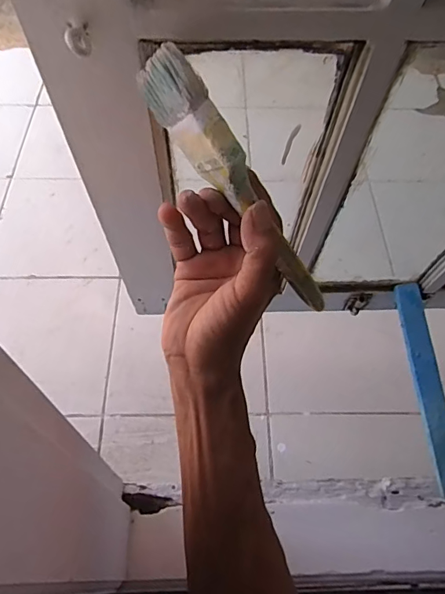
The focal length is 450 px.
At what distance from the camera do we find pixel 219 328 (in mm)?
299

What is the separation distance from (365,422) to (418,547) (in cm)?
33.8

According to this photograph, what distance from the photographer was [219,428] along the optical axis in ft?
1.02

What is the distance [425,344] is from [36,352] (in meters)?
0.74

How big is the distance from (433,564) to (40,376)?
0.75 m

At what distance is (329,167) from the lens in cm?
37.2

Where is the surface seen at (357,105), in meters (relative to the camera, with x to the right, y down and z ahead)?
(0.093, -0.131, 0.311)

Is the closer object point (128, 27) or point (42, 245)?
point (128, 27)

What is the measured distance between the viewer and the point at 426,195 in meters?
1.20

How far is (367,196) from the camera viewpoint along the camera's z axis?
47.60 inches

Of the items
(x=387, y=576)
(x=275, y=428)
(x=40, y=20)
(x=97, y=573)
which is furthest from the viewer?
(x=275, y=428)

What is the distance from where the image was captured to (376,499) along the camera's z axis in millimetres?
549

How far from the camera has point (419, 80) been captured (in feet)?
5.00

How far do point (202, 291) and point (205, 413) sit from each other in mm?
87

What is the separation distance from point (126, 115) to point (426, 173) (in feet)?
3.70

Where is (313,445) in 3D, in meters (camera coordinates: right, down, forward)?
(0.171, 0.280, 0.854)

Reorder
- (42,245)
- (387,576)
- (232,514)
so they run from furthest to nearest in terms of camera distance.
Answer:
1. (42,245)
2. (387,576)
3. (232,514)

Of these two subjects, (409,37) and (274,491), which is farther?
(274,491)

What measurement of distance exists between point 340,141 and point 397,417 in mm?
636

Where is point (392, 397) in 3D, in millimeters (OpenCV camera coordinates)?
(330, 195, 881)

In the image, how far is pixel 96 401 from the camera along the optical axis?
90.2cm

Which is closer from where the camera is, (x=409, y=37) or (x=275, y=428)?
(x=409, y=37)

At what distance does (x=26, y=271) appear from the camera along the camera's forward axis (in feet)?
3.50
